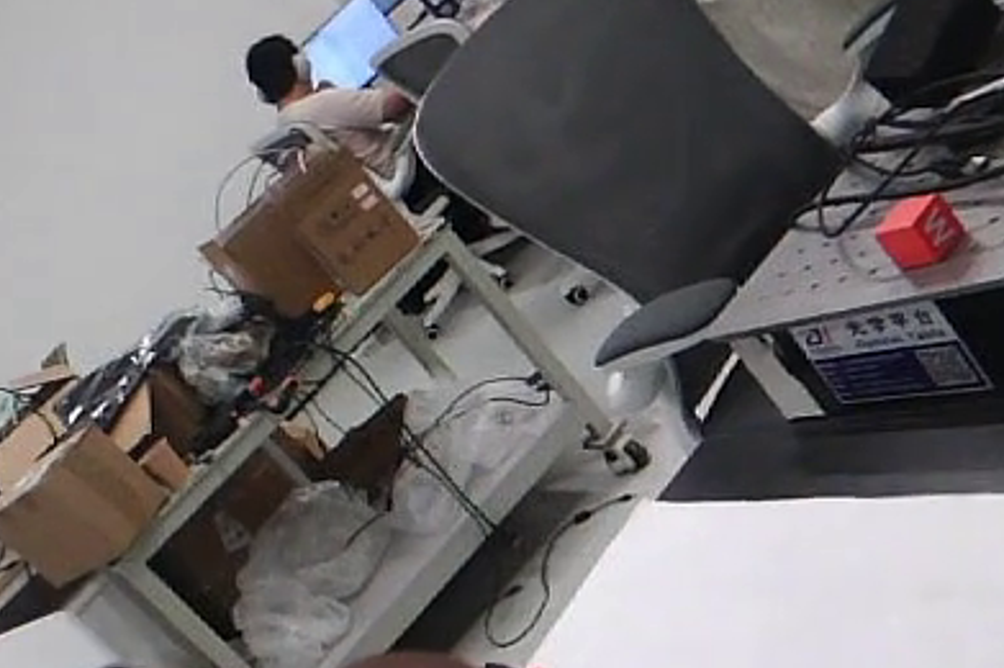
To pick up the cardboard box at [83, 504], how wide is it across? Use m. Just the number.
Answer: 0.33
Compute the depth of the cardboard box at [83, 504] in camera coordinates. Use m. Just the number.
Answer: 2.64
